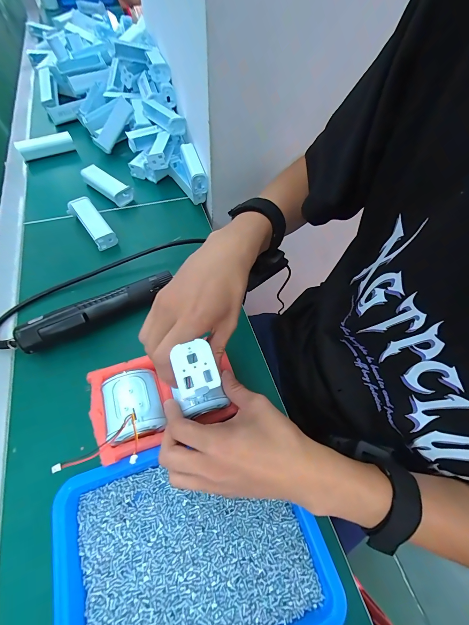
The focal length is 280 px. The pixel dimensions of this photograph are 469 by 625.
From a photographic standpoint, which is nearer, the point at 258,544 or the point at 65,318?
the point at 258,544

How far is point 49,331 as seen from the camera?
325 mm

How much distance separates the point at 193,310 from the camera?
0.208 m

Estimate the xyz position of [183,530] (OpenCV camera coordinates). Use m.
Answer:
(-0.047, 0.200, 0.252)

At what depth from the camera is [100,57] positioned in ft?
2.136

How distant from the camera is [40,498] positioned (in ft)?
0.920

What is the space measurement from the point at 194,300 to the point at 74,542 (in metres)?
0.241

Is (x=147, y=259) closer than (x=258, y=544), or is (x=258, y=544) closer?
(x=258, y=544)

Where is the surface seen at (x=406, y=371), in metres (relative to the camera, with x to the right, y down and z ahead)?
(0.168, 0.058, 0.273)

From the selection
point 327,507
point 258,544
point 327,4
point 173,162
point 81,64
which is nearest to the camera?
point 327,507

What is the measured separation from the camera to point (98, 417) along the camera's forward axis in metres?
0.266

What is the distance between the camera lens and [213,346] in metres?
0.243

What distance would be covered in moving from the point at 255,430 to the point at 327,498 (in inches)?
2.87

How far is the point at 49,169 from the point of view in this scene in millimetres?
563

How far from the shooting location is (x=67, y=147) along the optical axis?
57.4cm

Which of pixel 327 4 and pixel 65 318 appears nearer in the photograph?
pixel 65 318

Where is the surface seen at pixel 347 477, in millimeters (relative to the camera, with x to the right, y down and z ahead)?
(85, 124, 208)

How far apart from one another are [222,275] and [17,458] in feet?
0.945

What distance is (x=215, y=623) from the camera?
220mm

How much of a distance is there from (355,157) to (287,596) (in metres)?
0.397

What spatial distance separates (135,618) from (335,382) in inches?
11.16

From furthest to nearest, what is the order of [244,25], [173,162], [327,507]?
1. [173,162]
2. [244,25]
3. [327,507]

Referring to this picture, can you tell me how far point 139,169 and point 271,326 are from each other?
0.383 metres
